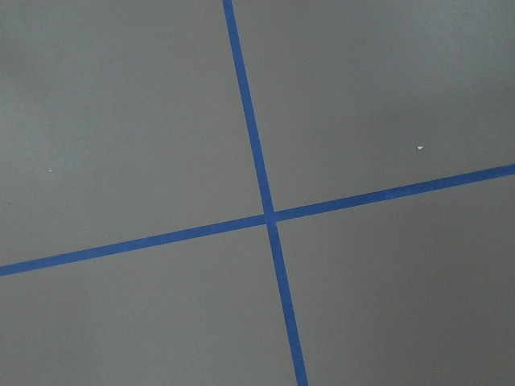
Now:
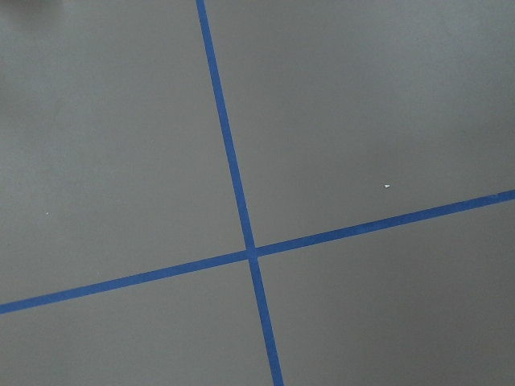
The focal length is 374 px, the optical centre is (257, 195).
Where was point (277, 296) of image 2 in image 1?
[297, 263]
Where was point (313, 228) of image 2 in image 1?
[338, 192]
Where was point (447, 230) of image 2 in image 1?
[485, 197]
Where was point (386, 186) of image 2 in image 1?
[419, 147]
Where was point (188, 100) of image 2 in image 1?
[203, 50]
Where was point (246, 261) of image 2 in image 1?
[264, 226]
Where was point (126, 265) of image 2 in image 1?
[136, 228]
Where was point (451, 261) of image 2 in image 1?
[487, 230]
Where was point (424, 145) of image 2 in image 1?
[462, 104]
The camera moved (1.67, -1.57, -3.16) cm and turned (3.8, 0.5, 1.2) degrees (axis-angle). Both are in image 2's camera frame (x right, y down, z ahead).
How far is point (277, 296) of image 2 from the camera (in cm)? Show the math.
In image 1: (297, 263)
Lens distortion: small
Corrected for the turn = (297, 263) rotated by (-3.8, -0.5, -1.2) degrees = (296, 288)
Shift in x = 296 - 277 = 19 px
Pixels from centre = 296 - 257 = 39 px
Depth = (focal length · move right - pixels from centre · move ahead) / shift = (374 · 1.67 - 39 · (-3.16)) / 19 = (624.58 - (-123.24)) / 19 = 747.82 / 19 = 39.4 cm
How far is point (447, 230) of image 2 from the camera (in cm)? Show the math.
In image 1: (485, 197)
Lens distortion: small
Corrected for the turn = (485, 197) rotated by (-3.8, -0.5, -1.2) degrees = (481, 217)
Shift in x = 481 - 447 = 34 px
Pixels from centre = 481 - 257 = 224 px
Depth = (focal length · move right - pixels from centre · move ahead) / shift = (374 · 1.67 - 224 · (-3.16)) / 34 = (624.58 - (-707.84)) / 34 = 1332.42 / 34 = 39.2 cm
